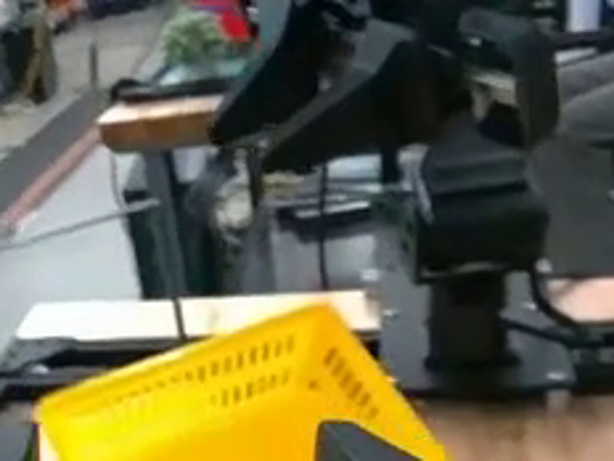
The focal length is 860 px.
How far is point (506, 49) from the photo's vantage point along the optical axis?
415 mm

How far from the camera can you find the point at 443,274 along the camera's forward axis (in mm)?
609

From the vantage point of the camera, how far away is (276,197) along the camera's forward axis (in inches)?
106.03

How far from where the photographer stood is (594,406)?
0.61 meters

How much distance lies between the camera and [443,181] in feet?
1.98

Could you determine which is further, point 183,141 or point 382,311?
point 183,141

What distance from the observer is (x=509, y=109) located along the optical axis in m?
0.42

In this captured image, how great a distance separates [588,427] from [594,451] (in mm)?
26

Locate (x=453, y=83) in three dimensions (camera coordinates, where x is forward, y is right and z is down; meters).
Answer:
(0.430, 0.064, -0.067)

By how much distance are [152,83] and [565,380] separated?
4.296 ft

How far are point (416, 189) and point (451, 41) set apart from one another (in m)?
0.19

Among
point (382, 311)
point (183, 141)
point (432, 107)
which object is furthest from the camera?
point (183, 141)

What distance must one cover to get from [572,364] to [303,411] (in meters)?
0.24

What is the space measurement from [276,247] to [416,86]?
2.23 meters

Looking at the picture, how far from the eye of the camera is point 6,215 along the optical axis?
3.68 m

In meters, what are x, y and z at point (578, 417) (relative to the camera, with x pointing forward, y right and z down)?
(0.602, 0.173, 0.123)

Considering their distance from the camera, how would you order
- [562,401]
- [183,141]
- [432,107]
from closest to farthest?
[432,107] → [562,401] → [183,141]

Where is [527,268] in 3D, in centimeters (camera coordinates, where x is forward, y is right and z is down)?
(61.4, 14.2, 2.7)

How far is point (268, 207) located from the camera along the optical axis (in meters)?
2.68

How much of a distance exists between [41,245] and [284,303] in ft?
9.14

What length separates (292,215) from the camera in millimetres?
2568

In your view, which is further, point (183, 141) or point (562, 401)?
point (183, 141)
